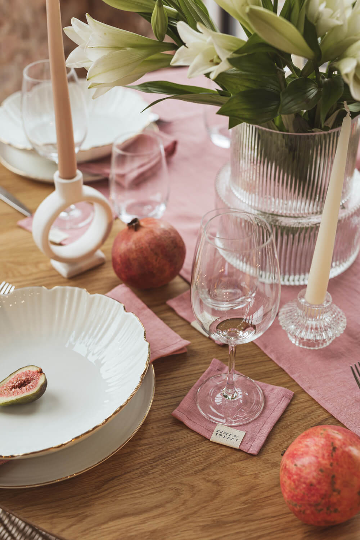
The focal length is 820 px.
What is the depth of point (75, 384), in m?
0.796
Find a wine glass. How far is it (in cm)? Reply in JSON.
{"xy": [234, 305], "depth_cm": 77.1}
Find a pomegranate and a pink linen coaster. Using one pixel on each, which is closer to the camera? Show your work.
Pomegranate: at (148, 253), depth ≈ 91.4 cm
Pink linen coaster: at (251, 428), depth ≈ 76.9 cm
Comparison: 76.9 < 91.4
Closer: pink linen coaster
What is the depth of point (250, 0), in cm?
69.8
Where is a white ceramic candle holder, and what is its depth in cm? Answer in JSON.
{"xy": [83, 244], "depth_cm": 97.6}
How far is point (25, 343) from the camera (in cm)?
84.0
